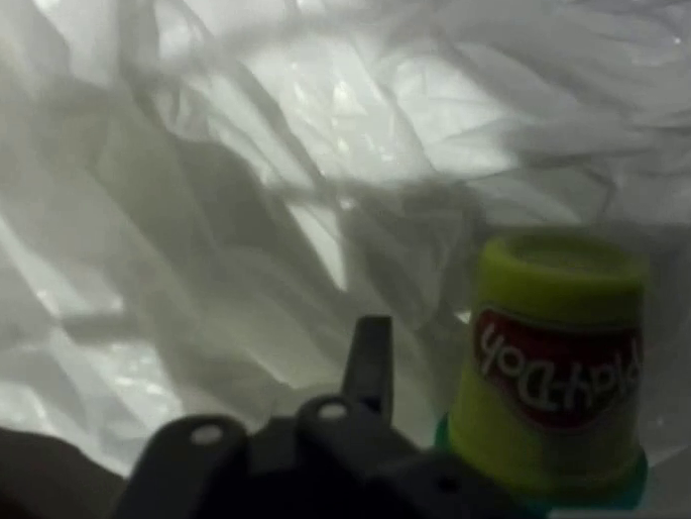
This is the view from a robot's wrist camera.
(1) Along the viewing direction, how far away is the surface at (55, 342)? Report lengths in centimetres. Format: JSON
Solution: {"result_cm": 13.5}
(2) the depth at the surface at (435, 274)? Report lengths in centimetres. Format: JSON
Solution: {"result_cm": 18.1}
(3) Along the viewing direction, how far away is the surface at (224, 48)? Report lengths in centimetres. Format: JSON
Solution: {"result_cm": 16.1}
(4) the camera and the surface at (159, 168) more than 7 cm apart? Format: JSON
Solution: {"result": true}
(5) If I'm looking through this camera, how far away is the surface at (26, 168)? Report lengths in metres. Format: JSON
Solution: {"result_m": 0.133}
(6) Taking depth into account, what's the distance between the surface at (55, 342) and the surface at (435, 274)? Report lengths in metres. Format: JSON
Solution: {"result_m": 0.085}
